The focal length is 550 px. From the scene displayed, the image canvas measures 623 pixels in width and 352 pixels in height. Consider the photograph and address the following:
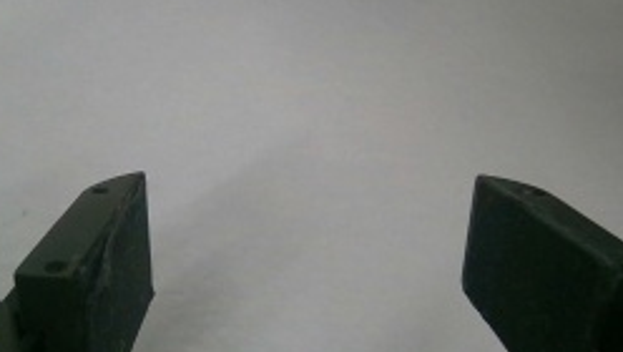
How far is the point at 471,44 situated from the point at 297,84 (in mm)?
82

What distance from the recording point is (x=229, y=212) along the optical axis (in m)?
0.155

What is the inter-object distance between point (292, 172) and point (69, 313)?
108mm

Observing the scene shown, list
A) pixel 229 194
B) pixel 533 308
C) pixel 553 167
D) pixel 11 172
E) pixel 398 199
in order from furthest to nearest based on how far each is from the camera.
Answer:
pixel 553 167
pixel 398 199
pixel 229 194
pixel 11 172
pixel 533 308

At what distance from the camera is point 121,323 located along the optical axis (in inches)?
3.16

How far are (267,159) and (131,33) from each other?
5.9 centimetres

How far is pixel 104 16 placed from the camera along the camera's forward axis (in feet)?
0.555

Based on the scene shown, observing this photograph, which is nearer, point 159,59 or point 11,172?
point 11,172

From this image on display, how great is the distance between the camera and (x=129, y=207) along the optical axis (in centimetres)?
8.7

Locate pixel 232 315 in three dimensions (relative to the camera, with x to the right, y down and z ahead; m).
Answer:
(-0.021, 0.037, 0.141)

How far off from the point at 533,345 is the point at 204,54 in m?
0.131

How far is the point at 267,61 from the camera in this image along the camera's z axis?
0.185 meters

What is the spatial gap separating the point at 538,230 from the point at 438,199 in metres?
0.097

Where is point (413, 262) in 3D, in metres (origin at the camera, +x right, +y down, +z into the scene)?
(0.031, 0.027, 0.169)

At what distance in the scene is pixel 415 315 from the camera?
161mm

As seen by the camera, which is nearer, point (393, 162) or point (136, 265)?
point (136, 265)

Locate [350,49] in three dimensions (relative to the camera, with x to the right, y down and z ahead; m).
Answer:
(0.013, -0.045, 0.201)

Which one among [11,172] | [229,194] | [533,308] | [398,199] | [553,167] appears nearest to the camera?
[533,308]

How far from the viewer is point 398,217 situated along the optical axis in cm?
17.5

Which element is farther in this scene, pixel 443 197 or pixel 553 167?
pixel 553 167

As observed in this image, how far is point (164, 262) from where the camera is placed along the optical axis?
0.141 m

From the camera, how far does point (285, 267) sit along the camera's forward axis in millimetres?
153
